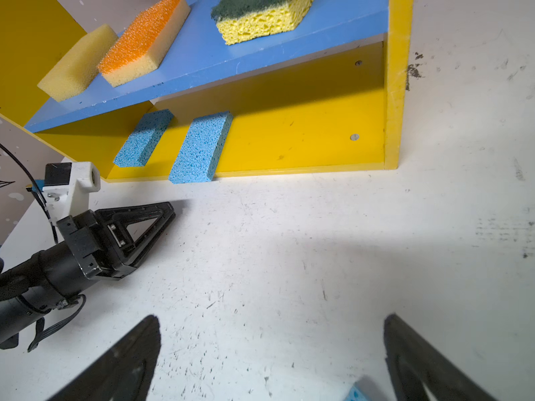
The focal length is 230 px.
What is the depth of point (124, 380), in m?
0.075
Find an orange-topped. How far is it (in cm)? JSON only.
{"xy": [135, 56], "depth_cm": 21.9}
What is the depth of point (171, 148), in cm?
40.1
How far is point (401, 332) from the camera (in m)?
0.084
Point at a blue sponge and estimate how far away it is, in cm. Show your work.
Pixel: (135, 152)
Endpoints: (126, 166), (163, 110)
Apparent size = √((163 − 126)² + (166 − 110)²) = 67 px
Real size ≈ 12.6 cm
Depth = focal length × real size ÷ apparent size = 230 × 12.6 ÷ 67 = 43.3 cm
